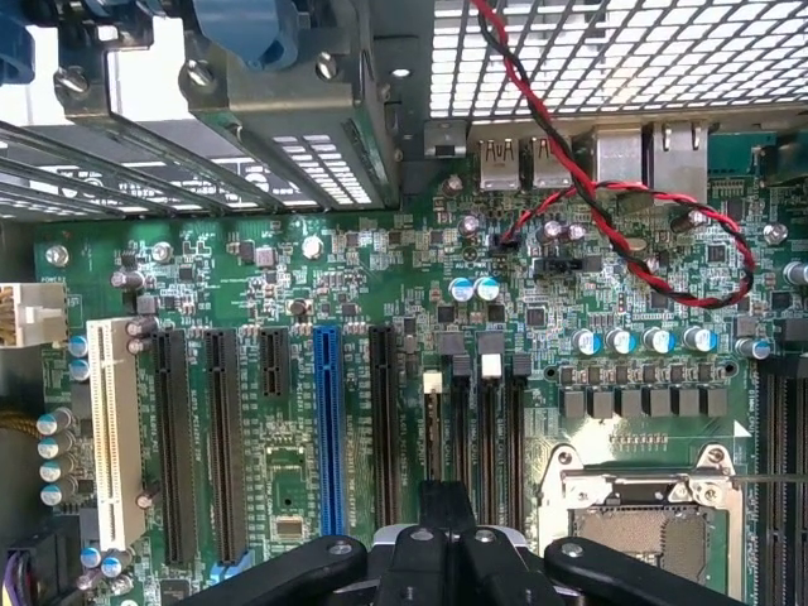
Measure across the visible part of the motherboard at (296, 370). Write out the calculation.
Physical span ~ 27.6 cm
Opposite edges: (44, 372), (758, 369)
Span in the image = sqrt((758 - 44)**2 + (372 - 369)**2) = 714 px
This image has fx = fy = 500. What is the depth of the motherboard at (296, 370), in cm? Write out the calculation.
Depth = focal length * physical span / span in the image = 500 * 27.6 / 714 = 19.3 cm
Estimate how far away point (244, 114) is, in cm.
7.9
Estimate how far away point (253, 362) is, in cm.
19.3
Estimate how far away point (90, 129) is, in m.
0.09
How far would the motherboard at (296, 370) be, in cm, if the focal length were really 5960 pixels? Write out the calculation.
Depth = focal length * physical span / span in the image = 5960 * 27.6 / 714 = 230.4 cm
